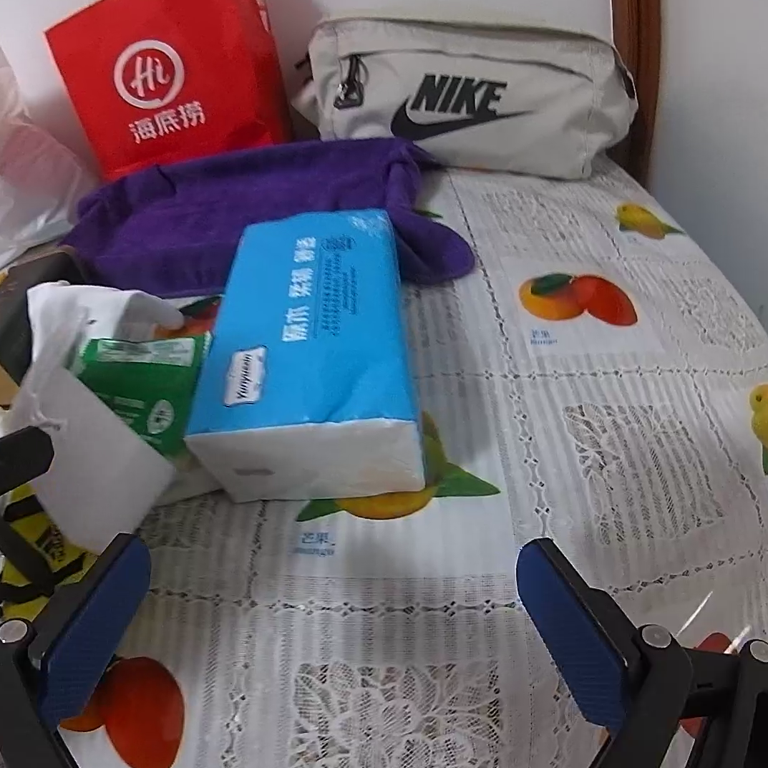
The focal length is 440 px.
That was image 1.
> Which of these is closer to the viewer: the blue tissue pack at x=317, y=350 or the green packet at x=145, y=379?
The blue tissue pack.
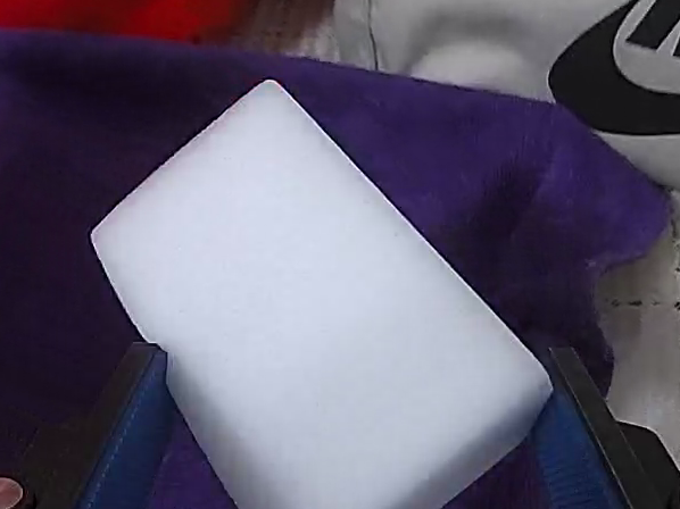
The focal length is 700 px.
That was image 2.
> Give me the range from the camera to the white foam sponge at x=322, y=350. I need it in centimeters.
10 cm.
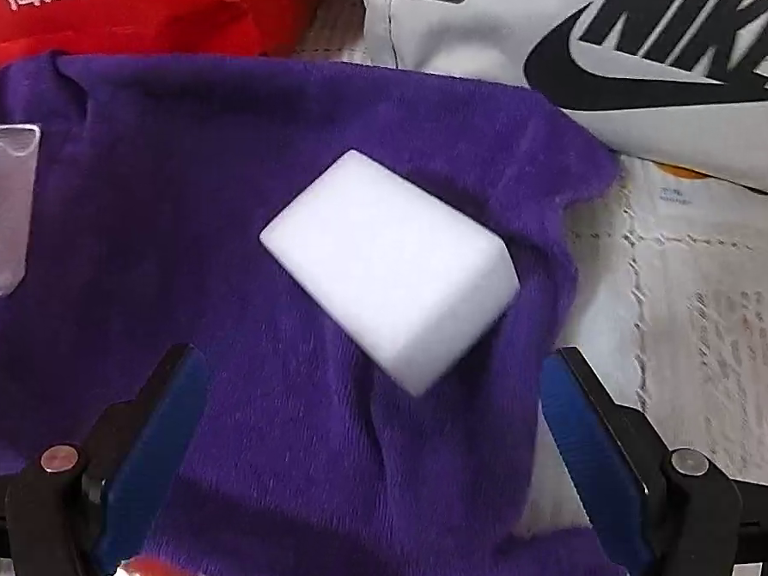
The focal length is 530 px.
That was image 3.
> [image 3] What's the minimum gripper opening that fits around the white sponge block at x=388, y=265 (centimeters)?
5 cm.
